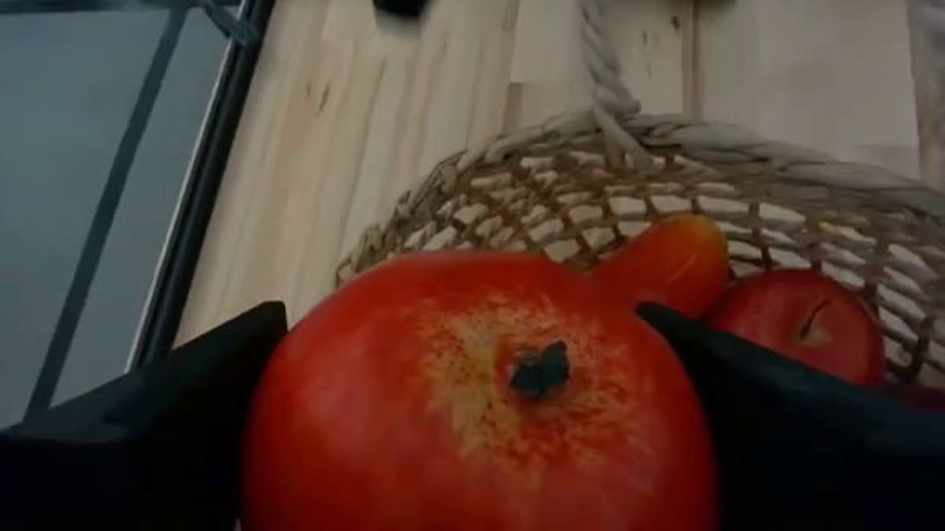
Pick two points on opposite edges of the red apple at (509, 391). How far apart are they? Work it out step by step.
Actual span ≈ 6.4 cm
Opposite edges: (258, 391), (693, 391)
Span in the image = 693 - 258 = 435 px
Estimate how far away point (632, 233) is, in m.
0.328
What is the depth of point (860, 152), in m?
0.361
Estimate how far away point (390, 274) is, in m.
0.084
